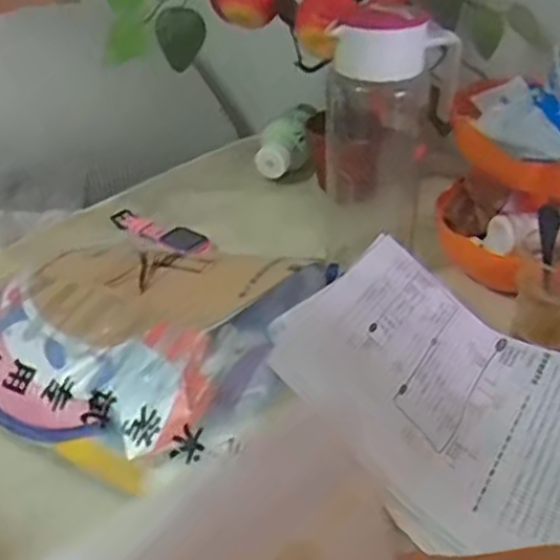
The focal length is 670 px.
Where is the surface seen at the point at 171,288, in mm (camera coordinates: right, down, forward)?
(-76, 6, 472)

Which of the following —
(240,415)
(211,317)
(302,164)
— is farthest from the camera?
(302,164)

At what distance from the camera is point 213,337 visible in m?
0.43

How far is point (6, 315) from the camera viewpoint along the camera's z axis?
49.8 cm

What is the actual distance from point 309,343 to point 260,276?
6.5 centimetres

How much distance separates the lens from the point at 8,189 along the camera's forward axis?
92.0 centimetres

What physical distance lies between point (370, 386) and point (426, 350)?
7.3cm

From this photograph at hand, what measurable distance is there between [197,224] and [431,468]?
0.44 m

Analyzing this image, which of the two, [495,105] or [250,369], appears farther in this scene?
[495,105]

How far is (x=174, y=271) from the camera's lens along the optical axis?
0.49m

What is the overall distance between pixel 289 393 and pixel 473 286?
12.38 inches

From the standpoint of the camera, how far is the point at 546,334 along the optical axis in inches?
22.84

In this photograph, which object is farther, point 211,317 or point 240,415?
point 211,317

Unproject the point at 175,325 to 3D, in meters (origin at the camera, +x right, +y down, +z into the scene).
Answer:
(-0.069, 0.030, 0.443)

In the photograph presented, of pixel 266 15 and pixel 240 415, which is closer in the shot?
pixel 240 415

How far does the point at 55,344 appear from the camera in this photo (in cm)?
46.5

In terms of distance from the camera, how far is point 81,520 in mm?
421

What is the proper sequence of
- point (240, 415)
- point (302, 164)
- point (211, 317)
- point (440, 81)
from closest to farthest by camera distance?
point (240, 415) → point (211, 317) → point (440, 81) → point (302, 164)

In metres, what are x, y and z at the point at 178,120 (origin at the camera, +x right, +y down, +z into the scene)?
(-0.156, -0.247, 1.045)

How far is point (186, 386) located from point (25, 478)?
0.14m

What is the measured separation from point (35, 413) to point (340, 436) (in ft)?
0.66

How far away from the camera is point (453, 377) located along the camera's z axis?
0.48 meters

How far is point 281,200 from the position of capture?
0.76 m
